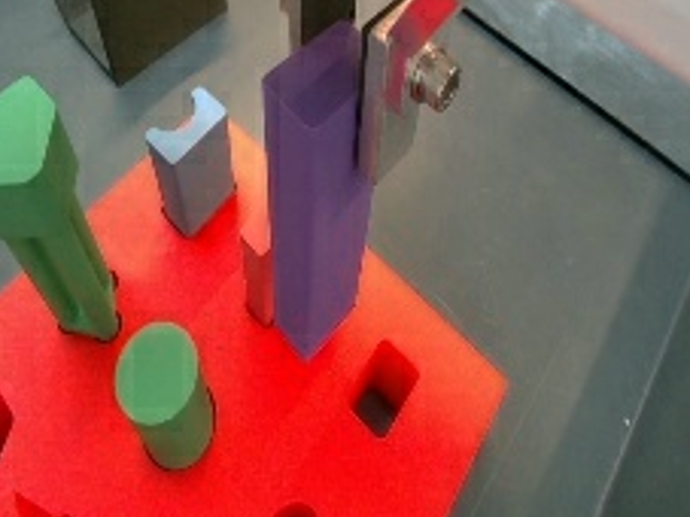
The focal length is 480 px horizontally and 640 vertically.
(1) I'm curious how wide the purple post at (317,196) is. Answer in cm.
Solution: 3.3cm
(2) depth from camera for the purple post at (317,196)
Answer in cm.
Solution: 14.1cm
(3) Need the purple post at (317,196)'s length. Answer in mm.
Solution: 104mm
